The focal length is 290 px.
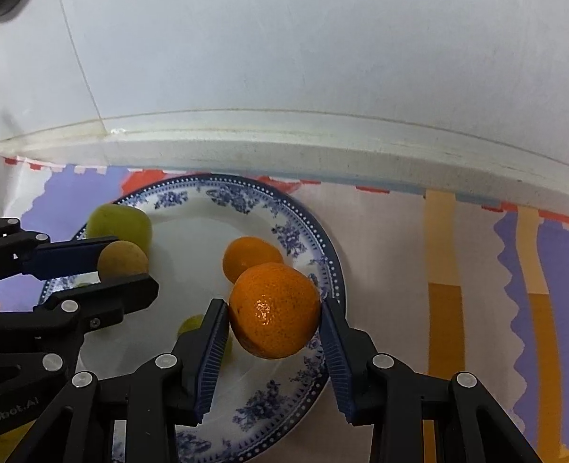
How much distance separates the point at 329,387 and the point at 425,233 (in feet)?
0.408

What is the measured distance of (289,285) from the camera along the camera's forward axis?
0.356 feet

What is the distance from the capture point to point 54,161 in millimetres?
287

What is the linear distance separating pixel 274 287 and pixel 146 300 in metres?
0.064

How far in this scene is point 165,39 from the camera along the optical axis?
0.564 feet

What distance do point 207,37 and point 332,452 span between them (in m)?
0.264

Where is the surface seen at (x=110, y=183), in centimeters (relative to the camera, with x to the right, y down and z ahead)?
(-17.7, -4.9, 25.6)

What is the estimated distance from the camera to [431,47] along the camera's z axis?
0.457 ft

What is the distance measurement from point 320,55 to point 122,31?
0.160 metres

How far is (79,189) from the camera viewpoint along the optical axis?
0.846 ft

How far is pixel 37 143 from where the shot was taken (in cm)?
28.3

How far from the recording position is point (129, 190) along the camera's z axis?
0.246 metres

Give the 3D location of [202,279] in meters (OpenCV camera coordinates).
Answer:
(-0.053, 0.031, 0.181)

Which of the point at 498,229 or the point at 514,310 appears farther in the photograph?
the point at 498,229

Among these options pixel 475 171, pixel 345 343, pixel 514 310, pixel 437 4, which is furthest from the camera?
pixel 475 171

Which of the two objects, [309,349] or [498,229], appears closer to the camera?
[309,349]

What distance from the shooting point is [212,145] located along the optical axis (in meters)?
0.225

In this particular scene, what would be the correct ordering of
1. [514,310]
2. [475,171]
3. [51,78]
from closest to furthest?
[514,310], [475,171], [51,78]

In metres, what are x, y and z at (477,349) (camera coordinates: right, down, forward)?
(0.117, 0.071, 0.136)

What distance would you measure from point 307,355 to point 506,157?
20.6 centimetres

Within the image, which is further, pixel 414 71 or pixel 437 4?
pixel 414 71

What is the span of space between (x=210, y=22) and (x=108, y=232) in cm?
15.8

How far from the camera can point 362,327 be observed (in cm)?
15.6
